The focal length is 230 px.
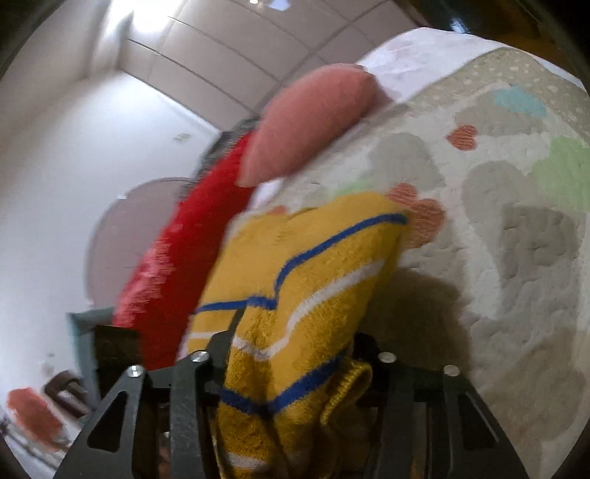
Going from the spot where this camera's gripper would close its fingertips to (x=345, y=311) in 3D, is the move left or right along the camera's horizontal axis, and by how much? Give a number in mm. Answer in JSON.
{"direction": "right", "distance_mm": 18}

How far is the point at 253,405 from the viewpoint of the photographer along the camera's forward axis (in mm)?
69

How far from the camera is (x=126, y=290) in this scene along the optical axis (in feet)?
1.82

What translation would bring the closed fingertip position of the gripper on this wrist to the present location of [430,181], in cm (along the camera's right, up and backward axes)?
(14.6, 11.3, -6.9)

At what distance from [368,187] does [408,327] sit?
194mm

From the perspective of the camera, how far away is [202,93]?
5.687 ft

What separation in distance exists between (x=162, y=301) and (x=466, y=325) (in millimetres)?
659

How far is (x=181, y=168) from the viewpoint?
1.72 meters

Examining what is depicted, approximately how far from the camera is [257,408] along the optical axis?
0.07 m

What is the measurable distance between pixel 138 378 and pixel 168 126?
7.863 ft

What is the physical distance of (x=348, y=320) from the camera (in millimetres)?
75

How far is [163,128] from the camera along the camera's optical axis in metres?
1.69

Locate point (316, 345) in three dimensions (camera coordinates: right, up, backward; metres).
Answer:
(0.008, -0.030, -0.071)

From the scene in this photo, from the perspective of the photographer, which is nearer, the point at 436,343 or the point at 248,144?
the point at 436,343

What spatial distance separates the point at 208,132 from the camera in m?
2.03

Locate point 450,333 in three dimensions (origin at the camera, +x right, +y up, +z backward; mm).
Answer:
(108, -54, -118)

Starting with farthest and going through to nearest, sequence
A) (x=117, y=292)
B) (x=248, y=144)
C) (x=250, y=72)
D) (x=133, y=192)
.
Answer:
(x=250, y=72)
(x=133, y=192)
(x=117, y=292)
(x=248, y=144)

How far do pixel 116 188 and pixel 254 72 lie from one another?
152.3 centimetres

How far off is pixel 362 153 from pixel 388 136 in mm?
53

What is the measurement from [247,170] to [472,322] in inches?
21.98

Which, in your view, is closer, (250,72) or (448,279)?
(448,279)

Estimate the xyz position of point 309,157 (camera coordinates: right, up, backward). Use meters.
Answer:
(0.043, 0.221, -0.485)

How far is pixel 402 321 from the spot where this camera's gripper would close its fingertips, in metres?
0.09

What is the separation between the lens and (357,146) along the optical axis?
354mm

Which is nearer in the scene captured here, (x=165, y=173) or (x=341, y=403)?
(x=341, y=403)

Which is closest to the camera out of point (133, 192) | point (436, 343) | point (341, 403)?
point (341, 403)

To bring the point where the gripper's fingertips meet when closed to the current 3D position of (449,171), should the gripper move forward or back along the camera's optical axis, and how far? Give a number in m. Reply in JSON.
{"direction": "forward", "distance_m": 0.050}
